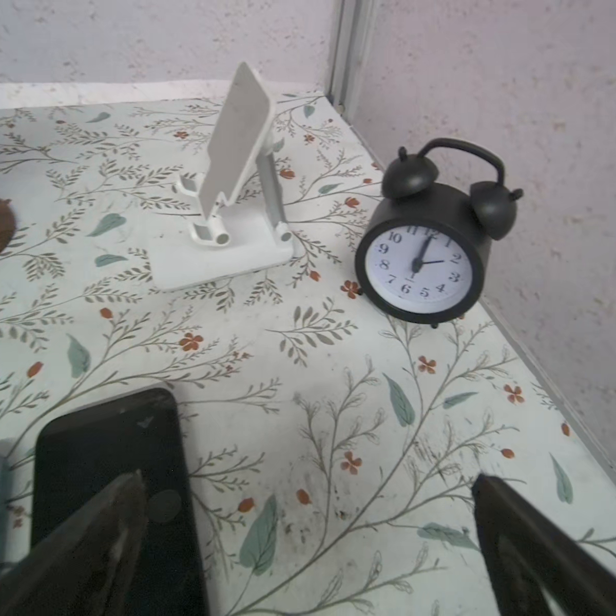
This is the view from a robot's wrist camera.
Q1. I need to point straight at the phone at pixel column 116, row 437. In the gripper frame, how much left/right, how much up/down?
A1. Left: 0.103 m and down: 0.059 m

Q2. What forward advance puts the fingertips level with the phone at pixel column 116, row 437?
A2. 0.075 m

